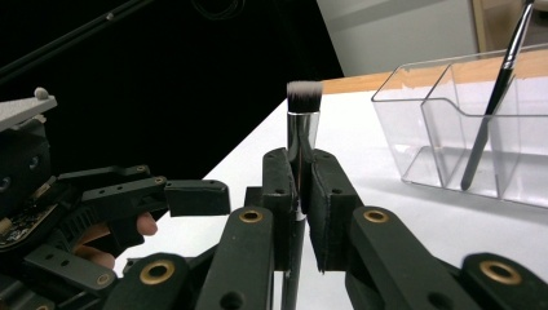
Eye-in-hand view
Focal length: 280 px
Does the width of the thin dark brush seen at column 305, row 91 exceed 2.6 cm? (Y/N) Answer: N
